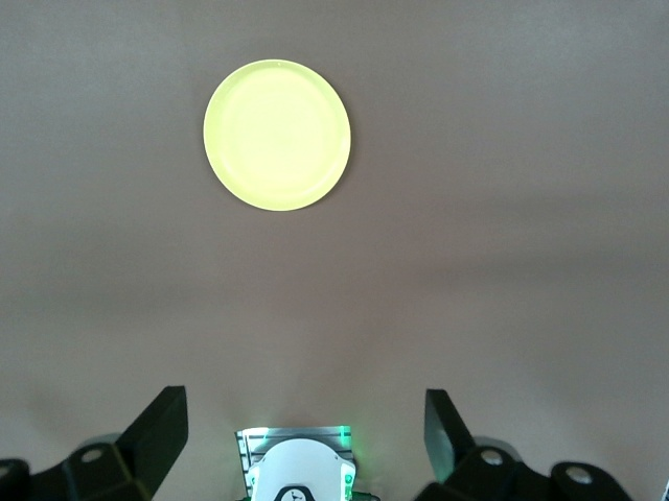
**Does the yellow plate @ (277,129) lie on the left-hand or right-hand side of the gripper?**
It's left for the yellow plate @ (277,129).

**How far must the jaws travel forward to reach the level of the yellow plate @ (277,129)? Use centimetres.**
The yellow plate @ (277,129) is 37.8 cm ahead.

